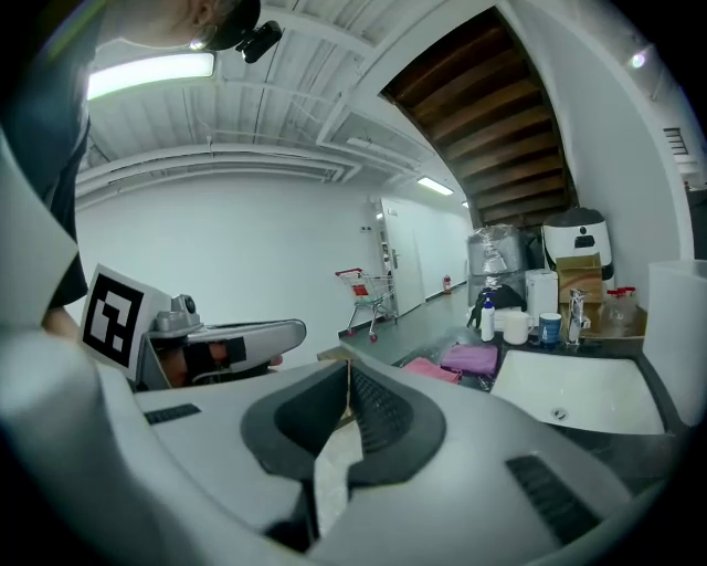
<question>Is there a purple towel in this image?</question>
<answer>yes</answer>
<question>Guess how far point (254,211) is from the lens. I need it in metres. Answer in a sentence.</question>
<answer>The camera is 1.69 meters from point (254,211).</answer>
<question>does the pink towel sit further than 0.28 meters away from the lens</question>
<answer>yes</answer>
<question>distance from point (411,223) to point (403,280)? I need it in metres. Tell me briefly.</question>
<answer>About 1.19 meters, straight-line.</answer>
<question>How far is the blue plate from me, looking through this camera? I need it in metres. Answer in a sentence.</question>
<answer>No blue plate in view, so I can't say.</answer>
